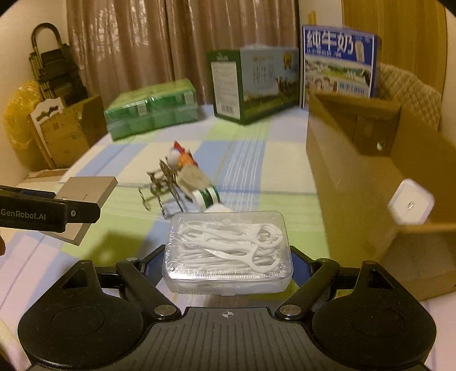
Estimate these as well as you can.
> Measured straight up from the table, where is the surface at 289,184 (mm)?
0 mm
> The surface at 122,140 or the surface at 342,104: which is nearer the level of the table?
The surface at 122,140
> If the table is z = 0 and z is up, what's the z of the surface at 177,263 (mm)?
111 mm
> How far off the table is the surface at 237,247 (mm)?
110 mm
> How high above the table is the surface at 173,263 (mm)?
111 mm
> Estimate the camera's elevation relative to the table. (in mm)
213 mm
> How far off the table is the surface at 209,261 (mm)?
110 mm
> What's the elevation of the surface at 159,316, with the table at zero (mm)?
152 mm
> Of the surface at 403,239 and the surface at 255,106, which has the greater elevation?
The surface at 403,239
